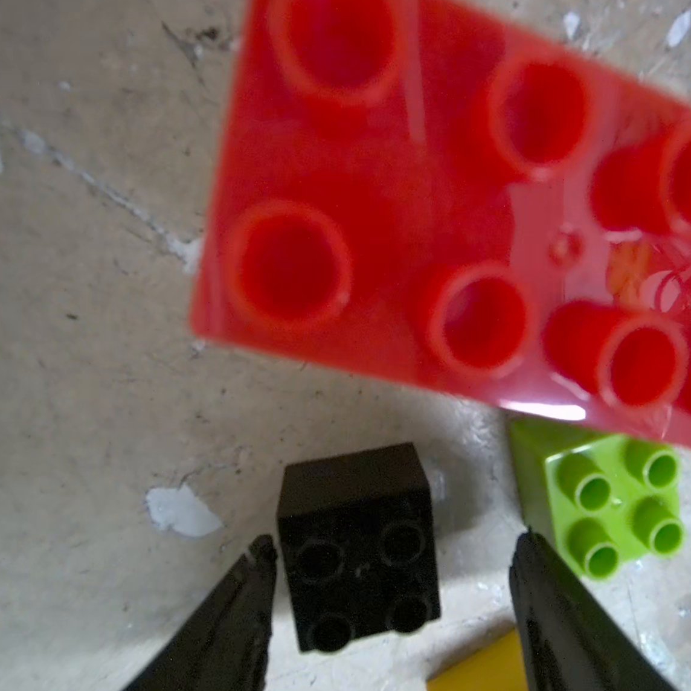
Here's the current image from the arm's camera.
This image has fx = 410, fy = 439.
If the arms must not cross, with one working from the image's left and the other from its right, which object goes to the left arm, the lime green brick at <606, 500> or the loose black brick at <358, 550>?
the loose black brick
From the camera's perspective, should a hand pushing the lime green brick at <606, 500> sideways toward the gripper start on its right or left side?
right
